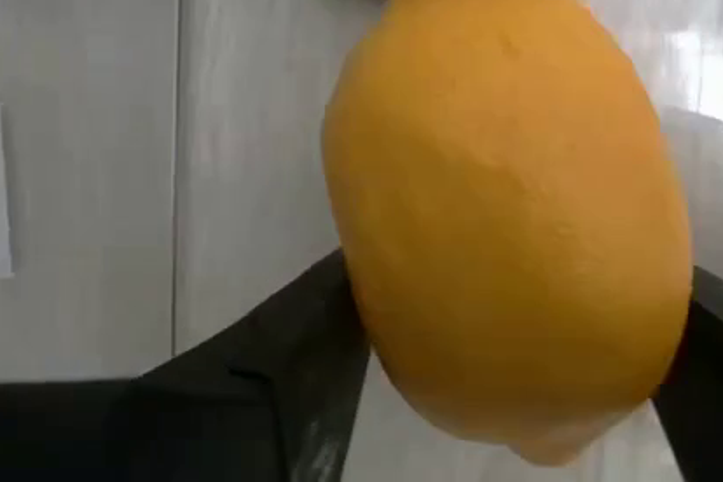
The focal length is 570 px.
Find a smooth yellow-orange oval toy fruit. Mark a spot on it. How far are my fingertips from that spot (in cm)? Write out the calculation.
Where the fingertips would meet: at (495, 269), depth: about 10.9 cm
Smooth yellow-orange oval toy fruit: at (507, 210), depth: about 6.9 cm
Ahead = object depth - fingertip depth = 6.9 - 10.9 = -4.0 cm
Right of the fingertips: about -0.2 cm
Down from the fingertips: about -1.4 cm
Total distance = sqrt(ahead^2 + right^2 + down^2) = sqrt((-4.0)^2 + (-0.2)^2 + (-1.4)^2) = 4.2 cm
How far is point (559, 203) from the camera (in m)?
0.07
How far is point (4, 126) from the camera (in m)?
0.15
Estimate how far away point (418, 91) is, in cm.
7.2
